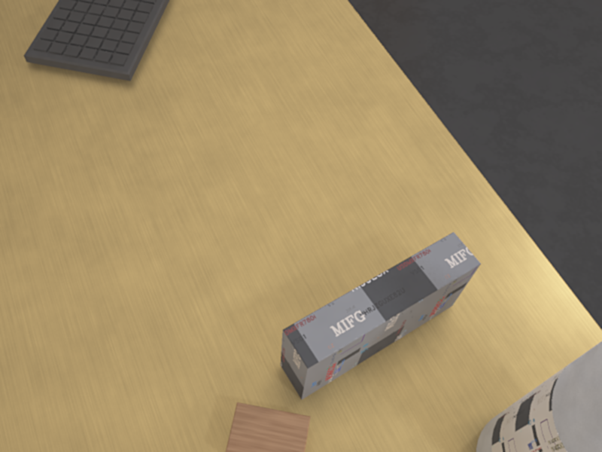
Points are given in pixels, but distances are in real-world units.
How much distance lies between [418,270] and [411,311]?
0.034 meters

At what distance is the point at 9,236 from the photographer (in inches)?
22.96

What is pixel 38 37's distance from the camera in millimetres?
709

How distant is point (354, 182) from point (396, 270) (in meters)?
0.177

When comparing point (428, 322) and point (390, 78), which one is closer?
point (428, 322)

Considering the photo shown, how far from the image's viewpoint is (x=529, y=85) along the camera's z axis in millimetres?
1907

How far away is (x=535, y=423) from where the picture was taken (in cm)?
38.7

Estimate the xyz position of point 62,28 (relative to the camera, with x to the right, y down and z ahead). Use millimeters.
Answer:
(-291, -241, 715)

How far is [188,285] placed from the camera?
56.6cm

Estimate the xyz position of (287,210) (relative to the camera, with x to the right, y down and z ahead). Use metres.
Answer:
(-0.014, -0.016, 0.616)

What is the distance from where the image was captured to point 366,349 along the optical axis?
0.500m

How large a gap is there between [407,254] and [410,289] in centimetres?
12.4

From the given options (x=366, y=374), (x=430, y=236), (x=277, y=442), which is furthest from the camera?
(x=430, y=236)

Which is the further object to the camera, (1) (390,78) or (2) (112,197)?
(1) (390,78)

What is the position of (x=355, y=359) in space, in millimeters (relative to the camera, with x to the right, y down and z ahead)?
(47, 116, 510)

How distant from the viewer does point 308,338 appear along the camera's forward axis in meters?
0.449

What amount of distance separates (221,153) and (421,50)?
1495 millimetres

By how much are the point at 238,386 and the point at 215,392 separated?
0.82 inches

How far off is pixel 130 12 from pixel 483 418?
0.617 meters

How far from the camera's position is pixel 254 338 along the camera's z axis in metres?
0.542

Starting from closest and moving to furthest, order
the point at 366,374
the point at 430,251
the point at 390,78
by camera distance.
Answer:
the point at 430,251 → the point at 366,374 → the point at 390,78

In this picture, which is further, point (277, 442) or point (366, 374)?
point (366, 374)

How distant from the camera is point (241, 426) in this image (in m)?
0.468
